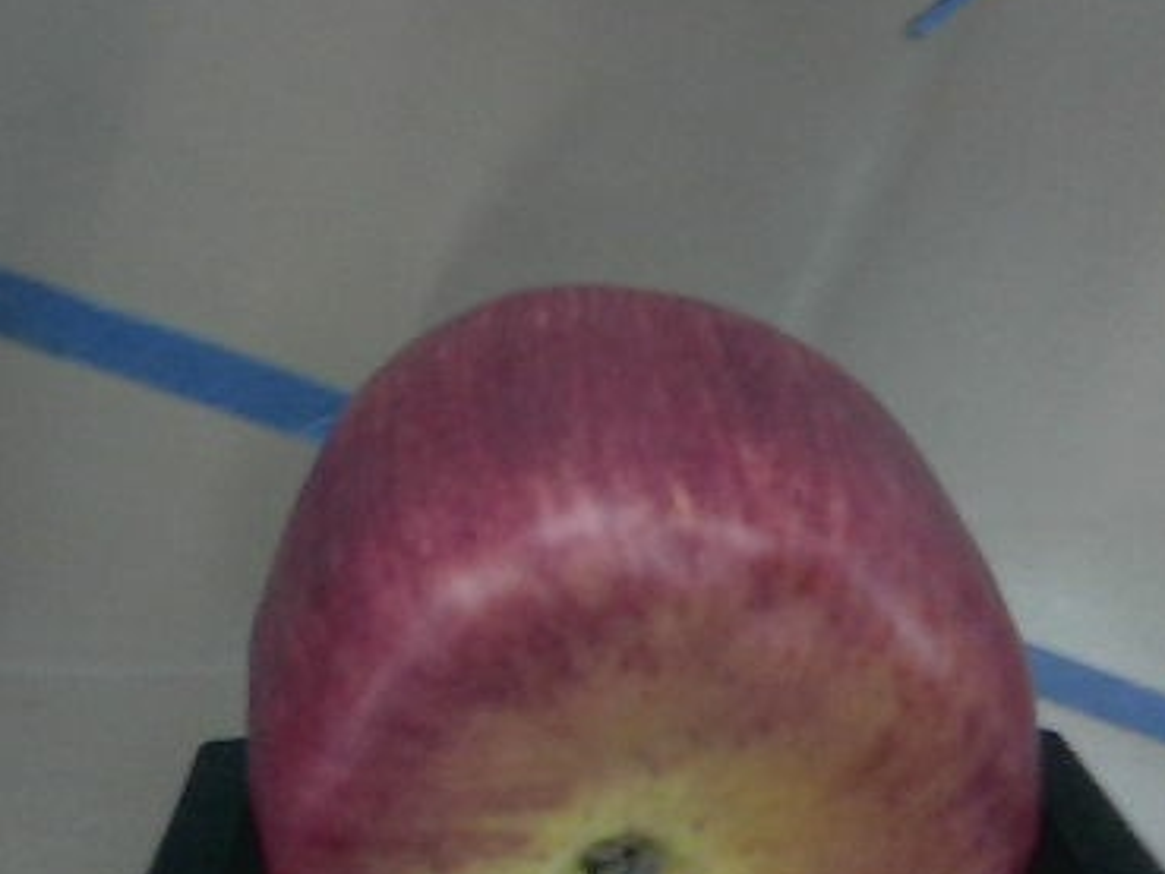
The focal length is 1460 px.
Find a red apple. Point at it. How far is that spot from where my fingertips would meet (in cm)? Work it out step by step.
Where the fingertips would meet: at (624, 792), depth ≈ 16.0 cm
Red apple: at (645, 711), depth ≈ 12.3 cm
Ahead = object depth − fingertip depth = 12.3 − 16.0 = -3.7 cm
Right of the fingertips ≈ -0.1 cm
Down from the fingertips ≈ -2.0 cm
Distance = √(ahead² + right² + down²) = √((-3.7)² + (-0.1)² + (-2.0)²) = 4.2 cm
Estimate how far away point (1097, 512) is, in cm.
29.2
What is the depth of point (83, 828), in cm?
24.1
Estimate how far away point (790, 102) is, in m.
0.256
